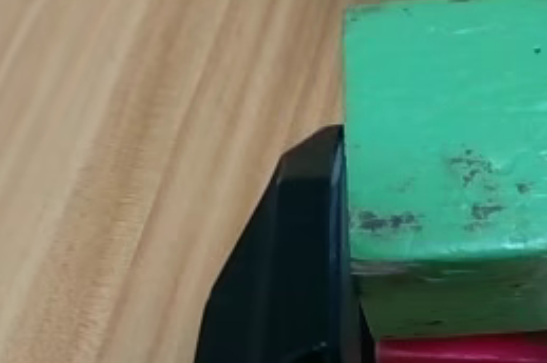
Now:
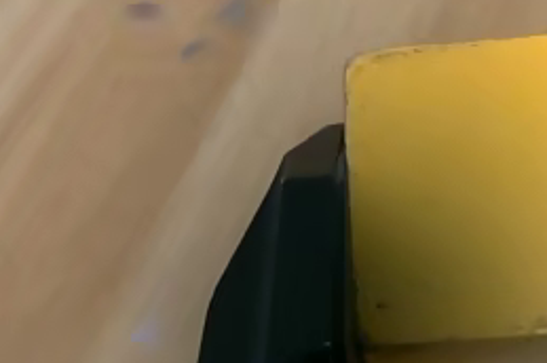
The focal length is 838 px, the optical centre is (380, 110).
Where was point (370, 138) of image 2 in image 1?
moved
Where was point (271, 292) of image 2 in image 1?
on the gripper
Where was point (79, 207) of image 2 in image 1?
out of view
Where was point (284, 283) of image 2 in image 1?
on the gripper
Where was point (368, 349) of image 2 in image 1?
on the gripper
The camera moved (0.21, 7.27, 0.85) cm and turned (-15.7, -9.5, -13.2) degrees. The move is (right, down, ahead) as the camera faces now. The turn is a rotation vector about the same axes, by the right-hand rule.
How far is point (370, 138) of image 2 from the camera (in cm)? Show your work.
Same point in image 1: it moved, so can't triangulate
Estimated depth ≈ 11.2 cm
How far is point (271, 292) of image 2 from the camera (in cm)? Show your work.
Same point in image 1: it moves with the camera, so can't triangulate
Estimated depth ≈ 8.8 cm
